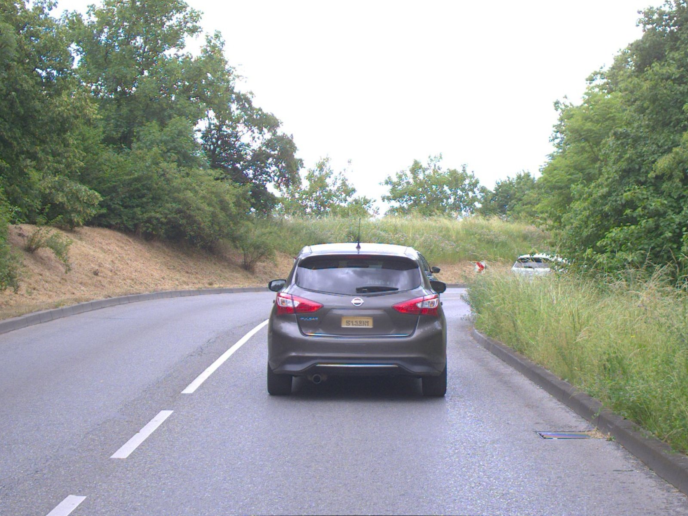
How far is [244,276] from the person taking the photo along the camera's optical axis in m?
50.1

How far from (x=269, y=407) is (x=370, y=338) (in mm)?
1146

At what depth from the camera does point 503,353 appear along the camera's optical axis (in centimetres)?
2069

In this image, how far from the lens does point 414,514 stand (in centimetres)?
840

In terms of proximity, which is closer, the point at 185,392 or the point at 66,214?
the point at 185,392

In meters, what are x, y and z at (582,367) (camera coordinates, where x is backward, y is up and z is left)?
(-14.68, -1.09, -2.38)

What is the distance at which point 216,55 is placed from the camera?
57811 millimetres

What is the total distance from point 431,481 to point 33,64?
30093 mm

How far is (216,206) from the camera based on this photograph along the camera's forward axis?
1910 inches

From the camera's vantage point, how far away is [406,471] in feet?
32.9

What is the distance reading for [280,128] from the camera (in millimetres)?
61427

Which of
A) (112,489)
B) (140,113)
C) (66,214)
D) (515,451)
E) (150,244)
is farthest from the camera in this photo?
(140,113)

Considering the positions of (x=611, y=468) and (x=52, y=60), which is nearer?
(x=611, y=468)

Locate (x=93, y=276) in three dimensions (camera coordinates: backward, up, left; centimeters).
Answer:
(-3827, -47, 650)

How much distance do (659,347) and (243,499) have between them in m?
4.44

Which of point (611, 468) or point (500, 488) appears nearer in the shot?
point (500, 488)

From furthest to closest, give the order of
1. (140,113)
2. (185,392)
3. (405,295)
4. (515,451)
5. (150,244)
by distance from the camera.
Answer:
(140,113) → (150,244) → (185,392) → (405,295) → (515,451)

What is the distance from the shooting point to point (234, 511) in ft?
27.8

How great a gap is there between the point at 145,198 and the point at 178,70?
625cm

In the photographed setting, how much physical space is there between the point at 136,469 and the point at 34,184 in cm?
2696

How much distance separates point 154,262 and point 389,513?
37090 millimetres

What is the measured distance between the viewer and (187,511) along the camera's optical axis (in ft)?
27.2

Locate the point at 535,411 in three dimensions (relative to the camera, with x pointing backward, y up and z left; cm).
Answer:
(-1365, -141, -178)
